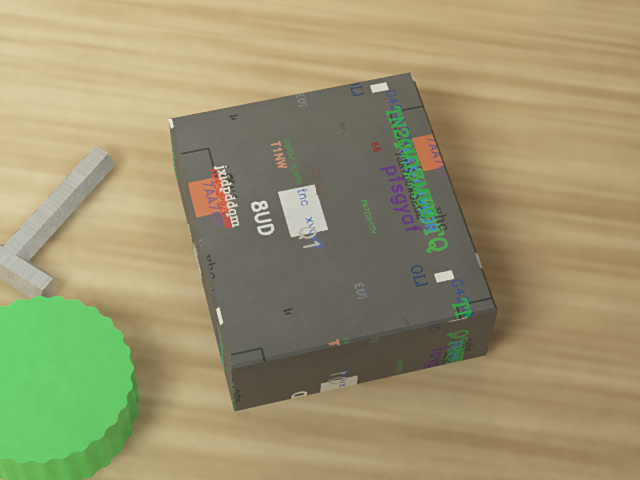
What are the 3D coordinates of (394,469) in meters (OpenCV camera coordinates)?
(0.021, 0.064, 0.414)

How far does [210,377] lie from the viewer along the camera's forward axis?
427 mm

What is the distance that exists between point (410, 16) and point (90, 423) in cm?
18.3

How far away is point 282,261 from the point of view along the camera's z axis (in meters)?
0.415

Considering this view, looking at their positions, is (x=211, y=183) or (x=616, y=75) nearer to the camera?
(x=211, y=183)

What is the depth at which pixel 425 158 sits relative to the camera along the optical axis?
1.423ft

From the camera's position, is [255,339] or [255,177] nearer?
[255,339]

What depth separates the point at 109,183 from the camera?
461mm

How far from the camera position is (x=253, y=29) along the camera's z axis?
49.4 centimetres

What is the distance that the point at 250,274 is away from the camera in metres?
0.412

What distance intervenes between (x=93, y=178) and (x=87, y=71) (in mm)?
47

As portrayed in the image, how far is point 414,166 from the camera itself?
43.2 centimetres

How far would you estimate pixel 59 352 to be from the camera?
0.409 meters

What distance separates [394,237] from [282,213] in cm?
3.2

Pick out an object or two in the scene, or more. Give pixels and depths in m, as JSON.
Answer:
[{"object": "hex key", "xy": [47, 224], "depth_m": 0.444}]

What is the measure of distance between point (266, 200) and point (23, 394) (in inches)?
3.41

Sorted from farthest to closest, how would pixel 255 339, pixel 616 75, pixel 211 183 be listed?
pixel 616 75, pixel 211 183, pixel 255 339

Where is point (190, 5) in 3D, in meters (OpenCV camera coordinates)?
(-0.043, -0.078, 0.498)
